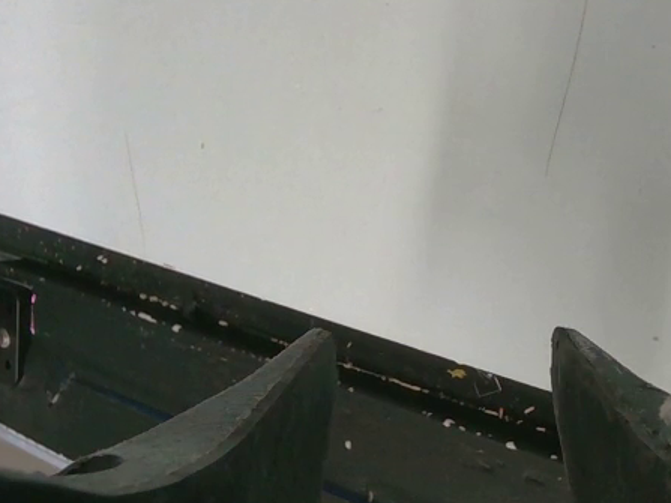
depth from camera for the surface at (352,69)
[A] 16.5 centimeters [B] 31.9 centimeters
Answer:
[B]
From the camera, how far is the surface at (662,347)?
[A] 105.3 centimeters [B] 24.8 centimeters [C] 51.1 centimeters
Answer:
[B]
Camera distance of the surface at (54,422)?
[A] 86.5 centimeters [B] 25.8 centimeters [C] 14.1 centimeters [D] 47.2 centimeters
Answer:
[D]
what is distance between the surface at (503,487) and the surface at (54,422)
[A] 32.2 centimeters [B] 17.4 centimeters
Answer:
[A]
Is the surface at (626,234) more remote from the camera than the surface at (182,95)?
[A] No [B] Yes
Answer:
[A]
